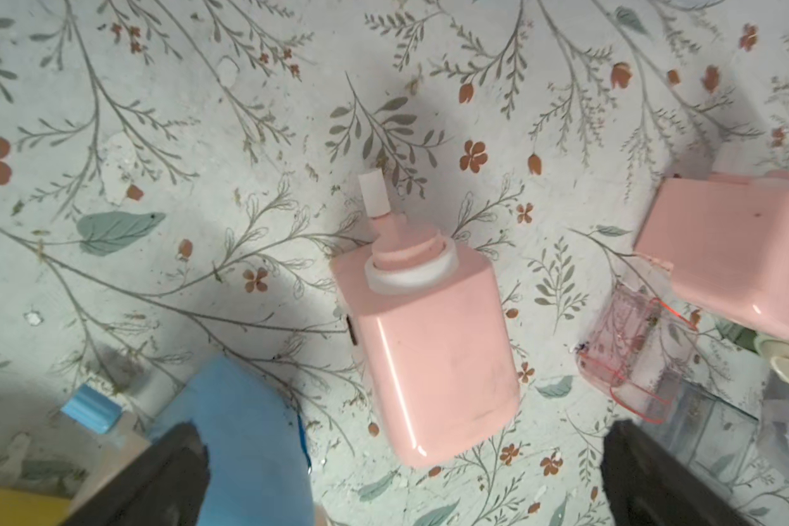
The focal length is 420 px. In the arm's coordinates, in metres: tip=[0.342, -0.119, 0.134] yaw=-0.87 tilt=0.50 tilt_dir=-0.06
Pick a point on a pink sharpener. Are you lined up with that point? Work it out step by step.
Pink sharpener: at (427, 347)
Spot straight below the gripper: (363, 350)
Gap right in the image ≈ 0.021 m
Gap up in the image ≈ -0.001 m
Image right, in the arm's axes = (cos(yaw), sin(yaw)) = (cos(-0.87), sin(-0.87)) = (0.645, -0.764)
Image up, in the arm's axes = (-sin(yaw), cos(yaw)) = (0.764, 0.645)
Move = gap right × image right + gap up × image up = 0.021 × (0.645, -0.764) + (-0.001) × (0.764, 0.645) = (0.013, -0.017) m
New position = tip + move = (0.342, -0.119) + (0.013, -0.017) = (0.355, -0.136) m
Length of the move = √(0.013² + (-0.017)²) = 0.021 m
Lined up (within 0.02 m)? 0.021 ≥ 0.02, so no
